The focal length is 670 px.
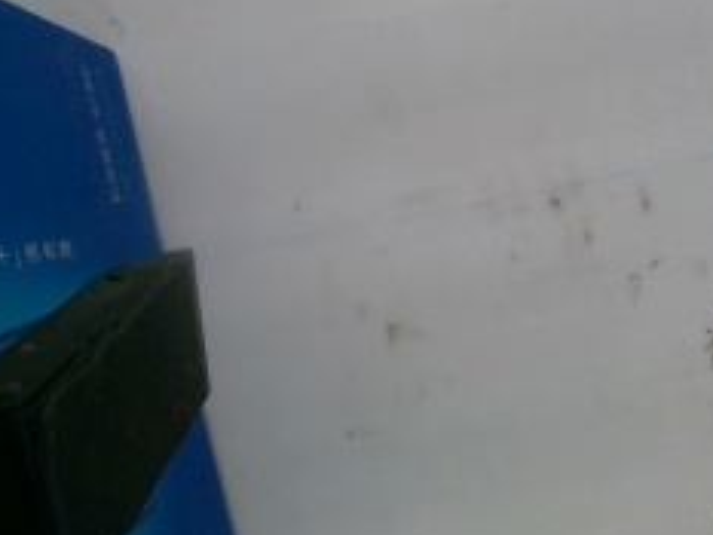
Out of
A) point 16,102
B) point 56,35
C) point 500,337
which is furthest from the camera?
point 500,337

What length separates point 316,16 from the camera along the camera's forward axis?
0.791 ft

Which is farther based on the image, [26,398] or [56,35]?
[56,35]

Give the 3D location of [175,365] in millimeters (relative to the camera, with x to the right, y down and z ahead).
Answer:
(-24, 13, 91)

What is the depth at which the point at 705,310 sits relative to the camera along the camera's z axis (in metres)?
0.23

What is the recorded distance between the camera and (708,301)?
9.00 inches

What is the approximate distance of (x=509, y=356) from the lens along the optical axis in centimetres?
24.3

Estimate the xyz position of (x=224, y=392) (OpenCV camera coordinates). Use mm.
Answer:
(-49, 48, 262)

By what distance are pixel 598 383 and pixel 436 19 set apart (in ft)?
0.48

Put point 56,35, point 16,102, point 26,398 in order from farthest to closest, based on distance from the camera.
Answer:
1. point 56,35
2. point 16,102
3. point 26,398

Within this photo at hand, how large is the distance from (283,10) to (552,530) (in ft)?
0.71

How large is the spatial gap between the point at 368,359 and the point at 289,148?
0.275 feet

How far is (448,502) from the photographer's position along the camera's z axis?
0.829 ft

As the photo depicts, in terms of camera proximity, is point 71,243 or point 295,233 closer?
point 71,243

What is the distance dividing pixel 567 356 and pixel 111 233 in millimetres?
163

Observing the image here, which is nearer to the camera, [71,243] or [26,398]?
[26,398]

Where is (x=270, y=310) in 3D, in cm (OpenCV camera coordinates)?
(-3.1, 1.6, 25.6)

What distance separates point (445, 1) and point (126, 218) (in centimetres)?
13.5

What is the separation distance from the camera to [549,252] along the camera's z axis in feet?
0.78

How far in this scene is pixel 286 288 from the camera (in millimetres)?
254

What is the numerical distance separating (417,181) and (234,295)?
0.08 meters

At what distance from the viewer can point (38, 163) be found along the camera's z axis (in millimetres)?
194

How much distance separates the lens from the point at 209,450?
261mm
